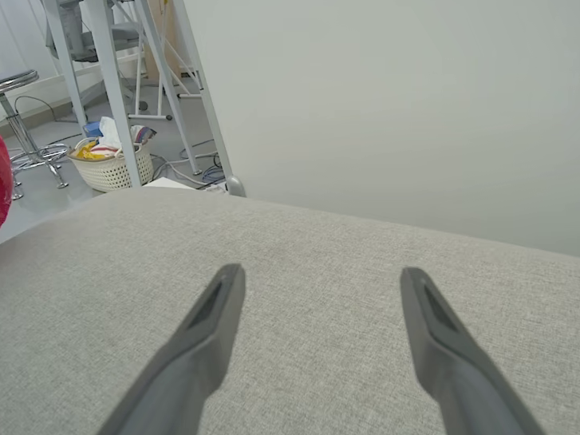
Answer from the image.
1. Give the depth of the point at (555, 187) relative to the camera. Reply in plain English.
Relative to the camera, the point at (555, 187) sits at a depth of 0.463 meters.
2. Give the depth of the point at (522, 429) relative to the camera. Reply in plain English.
Relative to the camera, the point at (522, 429) sits at a depth of 0.058 meters.
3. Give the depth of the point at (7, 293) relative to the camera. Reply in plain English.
Relative to the camera, the point at (7, 293) sits at a depth of 0.377 meters.
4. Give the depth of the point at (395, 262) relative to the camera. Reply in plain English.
Relative to the camera, the point at (395, 262) sits at a depth of 0.311 meters.
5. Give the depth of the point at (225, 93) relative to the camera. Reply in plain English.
Relative to the camera, the point at (225, 93) sits at a depth of 0.728 meters.
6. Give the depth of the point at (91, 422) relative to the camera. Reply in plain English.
Relative to the camera, the point at (91, 422) sits at a depth of 0.230 meters.
